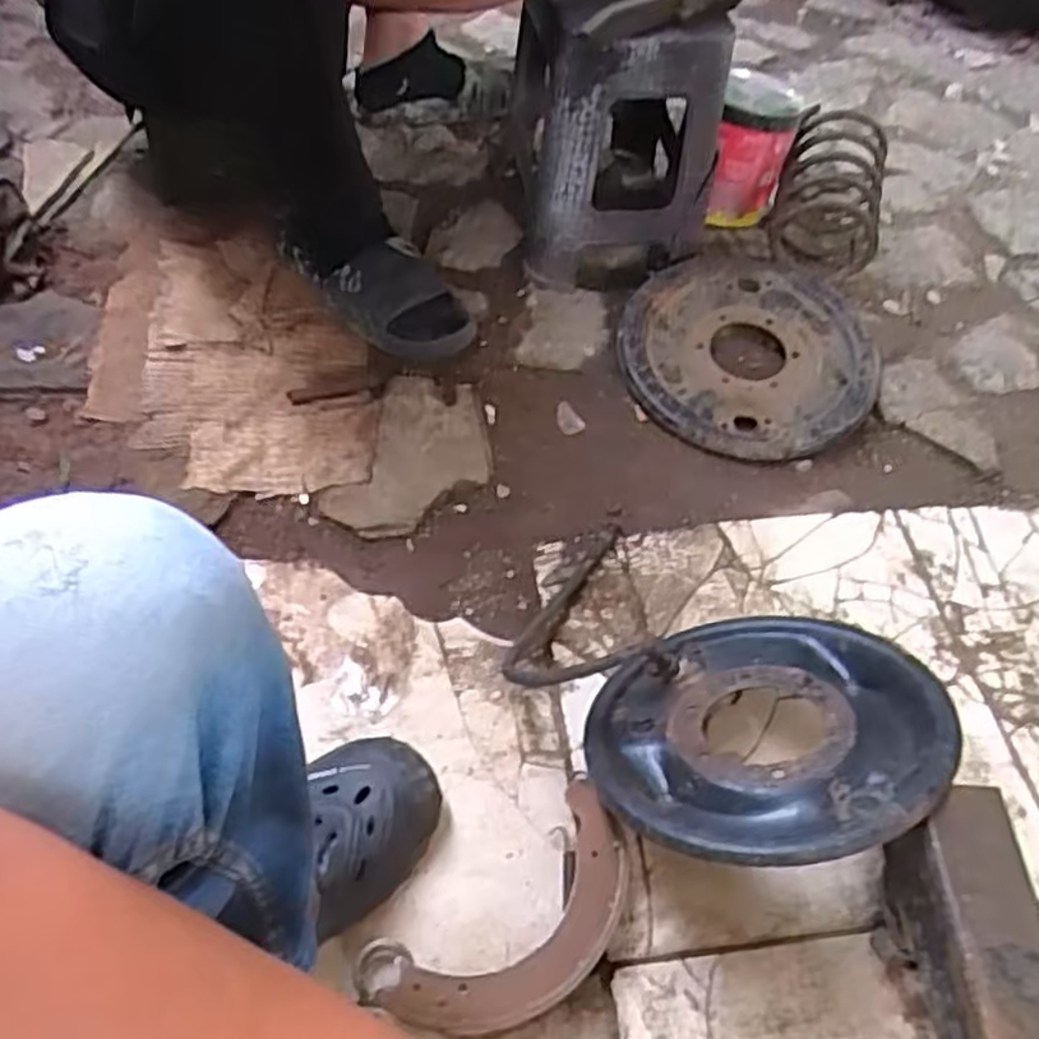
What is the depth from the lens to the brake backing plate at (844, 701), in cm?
68.1
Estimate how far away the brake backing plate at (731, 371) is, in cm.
105.6
